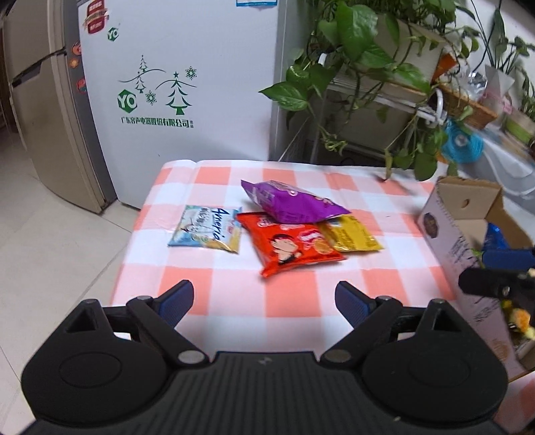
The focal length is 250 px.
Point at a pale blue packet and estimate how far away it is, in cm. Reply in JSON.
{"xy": [207, 228], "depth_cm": 27.9}
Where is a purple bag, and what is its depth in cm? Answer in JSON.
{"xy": [291, 202], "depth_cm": 26.0}
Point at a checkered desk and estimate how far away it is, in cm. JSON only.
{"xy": [294, 301], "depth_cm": 23.8}
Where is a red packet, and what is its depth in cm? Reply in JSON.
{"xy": [291, 246], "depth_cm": 25.1}
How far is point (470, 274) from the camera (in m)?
0.115
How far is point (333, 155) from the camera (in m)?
0.678
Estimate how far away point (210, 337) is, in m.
0.206
